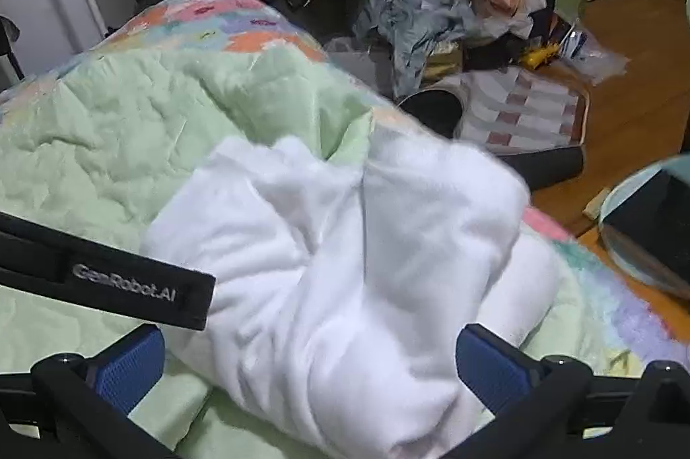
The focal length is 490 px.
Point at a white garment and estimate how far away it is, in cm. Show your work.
Pixel: (353, 276)
Opposite edges: (260, 416), (429, 133)
Apparent size = sqrt((429 - 260)**2 + (416 - 133)**2) = 330 px
True size ~ 16.0 cm
Depth = focal length * true size / apparent size = 490 * 16.0 / 330 = 23.8 cm
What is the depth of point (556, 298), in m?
0.260
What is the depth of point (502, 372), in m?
0.098
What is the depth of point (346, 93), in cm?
38.8
